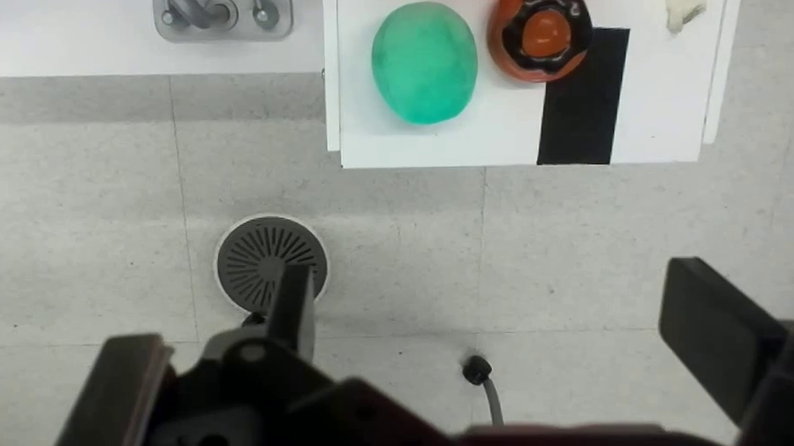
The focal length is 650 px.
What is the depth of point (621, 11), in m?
0.40
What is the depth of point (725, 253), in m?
1.38
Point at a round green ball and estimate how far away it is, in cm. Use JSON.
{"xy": [424, 50], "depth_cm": 35.4}
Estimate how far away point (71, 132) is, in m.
1.22
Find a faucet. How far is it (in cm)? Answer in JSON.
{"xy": [200, 18], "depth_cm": 61.3}
